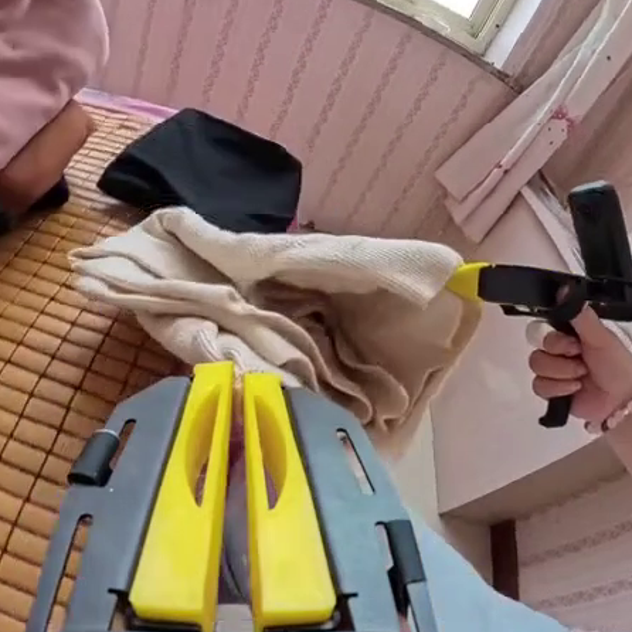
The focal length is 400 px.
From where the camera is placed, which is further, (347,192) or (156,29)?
(347,192)

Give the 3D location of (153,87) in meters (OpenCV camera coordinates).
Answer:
(-0.579, -0.894, 1.319)

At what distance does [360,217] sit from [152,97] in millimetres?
1009

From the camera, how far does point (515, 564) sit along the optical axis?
1091 millimetres

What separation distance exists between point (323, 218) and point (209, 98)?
72.2 cm

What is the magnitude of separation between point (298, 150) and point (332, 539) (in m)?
1.65

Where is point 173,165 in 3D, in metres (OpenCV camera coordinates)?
(-0.215, -0.242, 0.581)

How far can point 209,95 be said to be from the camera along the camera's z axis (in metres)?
1.37

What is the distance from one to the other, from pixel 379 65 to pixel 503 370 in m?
1.11

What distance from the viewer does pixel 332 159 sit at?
1588 millimetres

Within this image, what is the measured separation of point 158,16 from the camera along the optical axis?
1.12 meters

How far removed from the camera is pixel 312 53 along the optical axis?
4.174 feet

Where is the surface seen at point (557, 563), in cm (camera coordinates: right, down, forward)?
(77.3, 71.0, 96.4)

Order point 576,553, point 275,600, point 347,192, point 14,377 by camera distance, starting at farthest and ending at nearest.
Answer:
point 347,192 > point 576,553 > point 14,377 > point 275,600

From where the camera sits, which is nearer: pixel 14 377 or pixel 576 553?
pixel 14 377

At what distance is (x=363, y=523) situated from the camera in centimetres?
7.3

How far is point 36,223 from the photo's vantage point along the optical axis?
46.8 cm

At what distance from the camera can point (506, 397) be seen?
111.3 cm

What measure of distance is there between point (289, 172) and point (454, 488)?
1.04 meters

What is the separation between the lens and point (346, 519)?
2.89 inches

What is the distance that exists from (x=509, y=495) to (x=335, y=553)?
48.32 inches

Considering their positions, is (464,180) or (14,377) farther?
(464,180)

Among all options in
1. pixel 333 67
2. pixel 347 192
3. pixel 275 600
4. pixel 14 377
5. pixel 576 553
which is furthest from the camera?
pixel 347 192
